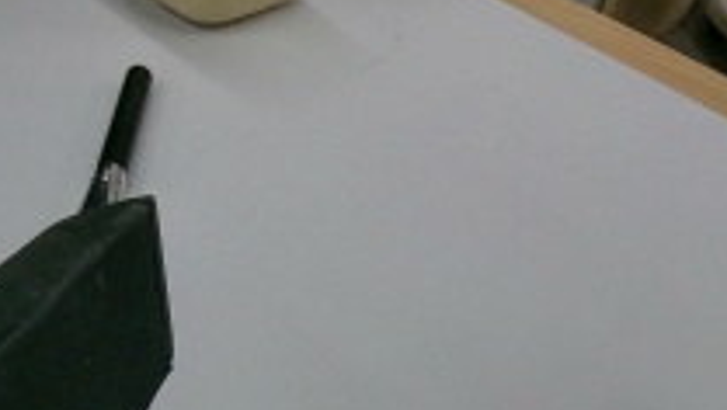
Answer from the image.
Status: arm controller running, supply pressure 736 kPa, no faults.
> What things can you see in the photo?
A black stick-like object with a silvery part, a pale yellowish object, a white tabletop, a wooden edge and a dark gripper part
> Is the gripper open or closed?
I can't tell, because only a dark part at the lower left edge is in view.
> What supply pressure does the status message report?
736 kPa
> How far does the spot at 693,286 lie from the point of view of this shot?
29.9cm
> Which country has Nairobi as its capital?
Kenya
> Looking at this photo, what's the depth of the spot at 120,137?
31.1cm
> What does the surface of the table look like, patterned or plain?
Plain, with no obvious pattern
